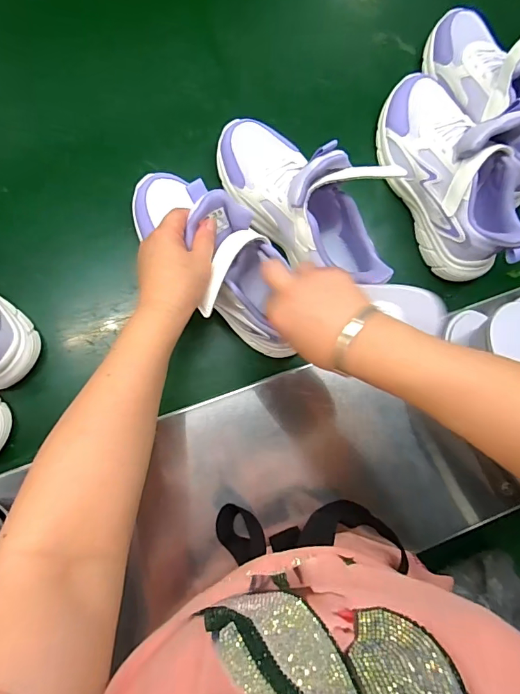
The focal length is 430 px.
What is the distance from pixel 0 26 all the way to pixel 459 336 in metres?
0.610

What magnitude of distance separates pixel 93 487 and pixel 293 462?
0.471 meters

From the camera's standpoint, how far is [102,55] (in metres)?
0.494

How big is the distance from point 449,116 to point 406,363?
0.354 metres

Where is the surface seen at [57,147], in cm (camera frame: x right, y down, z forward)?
(-22.9, -22.4, 47.2)

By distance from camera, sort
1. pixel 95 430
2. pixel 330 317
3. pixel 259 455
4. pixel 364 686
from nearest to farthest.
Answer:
1. pixel 364 686
2. pixel 95 430
3. pixel 330 317
4. pixel 259 455

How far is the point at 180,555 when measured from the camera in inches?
21.93

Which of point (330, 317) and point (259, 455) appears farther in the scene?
point (259, 455)

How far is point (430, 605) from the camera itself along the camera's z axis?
0.756ft

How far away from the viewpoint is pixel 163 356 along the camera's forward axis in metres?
0.327

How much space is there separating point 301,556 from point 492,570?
117.0cm

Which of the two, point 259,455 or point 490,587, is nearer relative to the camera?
point 259,455

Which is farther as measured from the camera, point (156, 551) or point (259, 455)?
point (259, 455)

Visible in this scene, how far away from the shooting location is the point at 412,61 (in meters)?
0.563

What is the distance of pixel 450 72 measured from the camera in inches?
20.49

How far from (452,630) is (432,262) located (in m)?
0.418

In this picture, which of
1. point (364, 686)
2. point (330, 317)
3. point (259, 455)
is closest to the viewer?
point (364, 686)

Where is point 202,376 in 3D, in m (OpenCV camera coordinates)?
(-0.069, 0.035, 0.506)

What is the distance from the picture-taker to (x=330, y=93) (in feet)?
1.718

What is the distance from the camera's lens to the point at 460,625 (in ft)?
0.703

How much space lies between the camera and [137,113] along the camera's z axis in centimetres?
49.8

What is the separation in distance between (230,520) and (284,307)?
0.222m

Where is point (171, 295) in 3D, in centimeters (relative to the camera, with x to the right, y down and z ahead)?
(-7.0, -4.1, 33.4)
